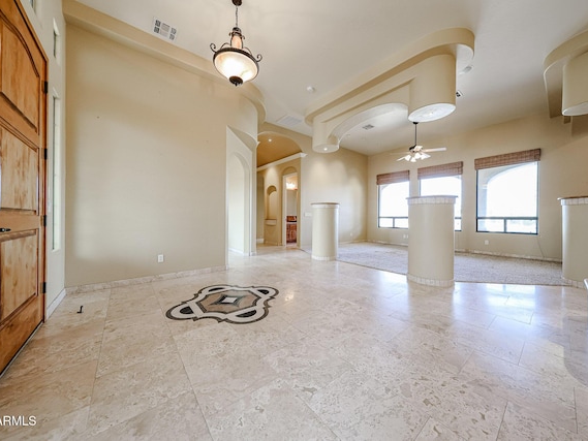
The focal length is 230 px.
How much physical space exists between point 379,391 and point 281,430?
0.60 metres

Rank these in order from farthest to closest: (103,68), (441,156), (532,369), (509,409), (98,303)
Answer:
(441,156), (103,68), (98,303), (532,369), (509,409)

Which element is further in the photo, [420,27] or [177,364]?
[420,27]

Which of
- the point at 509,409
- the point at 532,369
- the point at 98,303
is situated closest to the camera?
the point at 509,409

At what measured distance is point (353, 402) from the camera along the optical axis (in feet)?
4.07

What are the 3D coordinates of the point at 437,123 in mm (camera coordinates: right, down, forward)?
(3824, -2597, 6211)

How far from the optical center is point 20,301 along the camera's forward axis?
5.58 feet

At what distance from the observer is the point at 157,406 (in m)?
1.21

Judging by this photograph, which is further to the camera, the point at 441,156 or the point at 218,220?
the point at 441,156

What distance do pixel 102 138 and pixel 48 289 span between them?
1965mm

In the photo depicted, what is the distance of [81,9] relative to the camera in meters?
2.84

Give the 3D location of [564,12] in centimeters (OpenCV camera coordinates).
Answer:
(322, -247, 278)

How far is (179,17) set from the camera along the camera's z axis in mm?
3000

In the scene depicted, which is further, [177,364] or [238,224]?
[238,224]

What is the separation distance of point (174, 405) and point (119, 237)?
9.20 ft

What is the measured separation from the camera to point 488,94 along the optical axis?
15.4 feet

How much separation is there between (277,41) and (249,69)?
1054mm

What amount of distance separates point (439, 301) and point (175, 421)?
9.30 feet

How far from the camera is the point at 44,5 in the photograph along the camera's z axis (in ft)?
7.37

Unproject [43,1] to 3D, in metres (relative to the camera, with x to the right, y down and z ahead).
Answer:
(-2.43, -2.13, 2.22)

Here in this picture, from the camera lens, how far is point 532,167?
5753 millimetres

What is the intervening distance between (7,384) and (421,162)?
358 inches

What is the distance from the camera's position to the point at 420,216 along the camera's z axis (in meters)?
3.45
